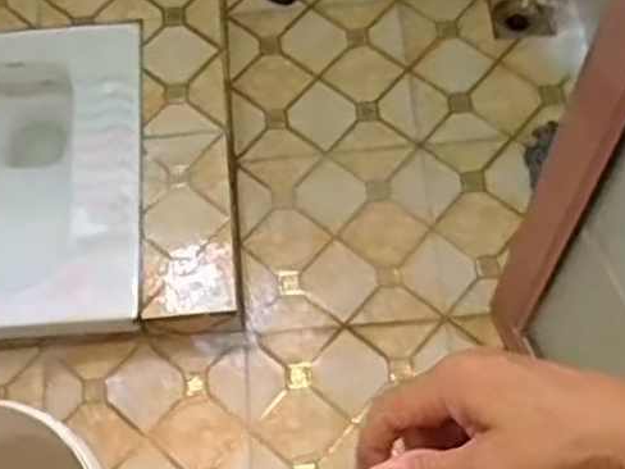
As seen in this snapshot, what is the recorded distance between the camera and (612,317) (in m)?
0.998

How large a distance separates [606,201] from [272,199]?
64.2cm

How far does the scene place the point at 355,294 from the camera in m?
1.408

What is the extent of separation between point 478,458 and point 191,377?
3.265 ft

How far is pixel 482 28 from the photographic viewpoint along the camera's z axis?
161.0 cm

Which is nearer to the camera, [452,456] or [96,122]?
[452,456]

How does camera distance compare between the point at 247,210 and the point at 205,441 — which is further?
the point at 247,210

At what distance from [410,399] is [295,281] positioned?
0.989 metres

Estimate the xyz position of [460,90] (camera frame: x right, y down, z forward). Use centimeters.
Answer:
(24.2, -23.5, 160.2)

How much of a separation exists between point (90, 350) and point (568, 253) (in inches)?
27.48

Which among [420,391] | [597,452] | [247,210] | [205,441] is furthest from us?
[247,210]

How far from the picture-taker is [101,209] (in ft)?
4.537

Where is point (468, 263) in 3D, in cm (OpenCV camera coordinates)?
(23.5, 4.5, 145.7)

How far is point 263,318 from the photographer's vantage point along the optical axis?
1394 mm

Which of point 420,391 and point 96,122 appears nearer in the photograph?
point 420,391

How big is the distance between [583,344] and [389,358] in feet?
1.121

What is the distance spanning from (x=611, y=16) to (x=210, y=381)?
0.763 meters

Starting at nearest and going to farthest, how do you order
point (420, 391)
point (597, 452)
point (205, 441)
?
point (597, 452), point (420, 391), point (205, 441)

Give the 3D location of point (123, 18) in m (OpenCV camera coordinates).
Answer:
(-0.305, -0.345, 1.543)

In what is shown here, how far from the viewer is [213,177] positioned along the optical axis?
142.7 cm

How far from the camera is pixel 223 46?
152.7cm

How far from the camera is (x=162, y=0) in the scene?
1548mm

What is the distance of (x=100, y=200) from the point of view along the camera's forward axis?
138.4 centimetres
